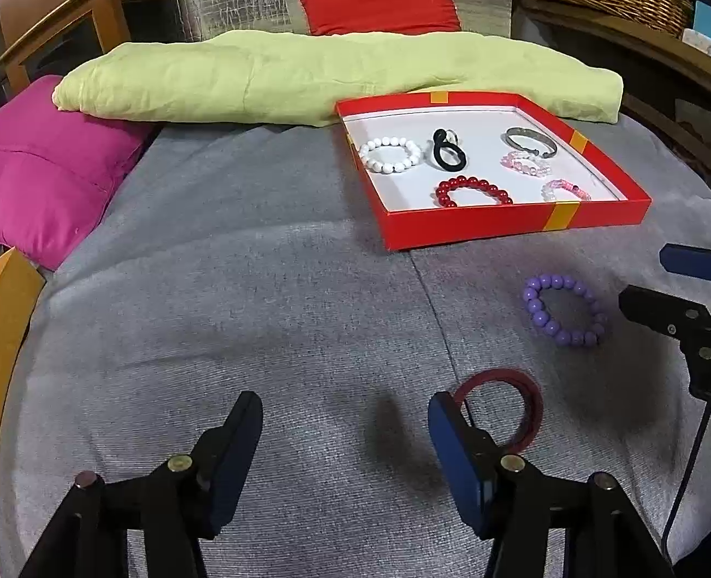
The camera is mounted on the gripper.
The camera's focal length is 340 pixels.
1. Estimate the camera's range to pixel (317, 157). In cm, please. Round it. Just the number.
33
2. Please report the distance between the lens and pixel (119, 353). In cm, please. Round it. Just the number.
18
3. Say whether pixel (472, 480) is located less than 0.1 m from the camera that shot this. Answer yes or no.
yes
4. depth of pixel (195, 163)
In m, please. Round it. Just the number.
0.35
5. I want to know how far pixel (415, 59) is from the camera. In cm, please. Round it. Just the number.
37
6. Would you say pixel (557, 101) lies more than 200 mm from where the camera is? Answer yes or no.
yes
